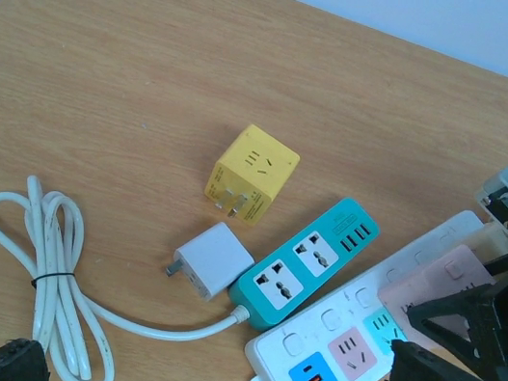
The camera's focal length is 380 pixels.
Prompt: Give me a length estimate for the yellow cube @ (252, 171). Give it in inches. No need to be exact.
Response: I'd guess 3 in.

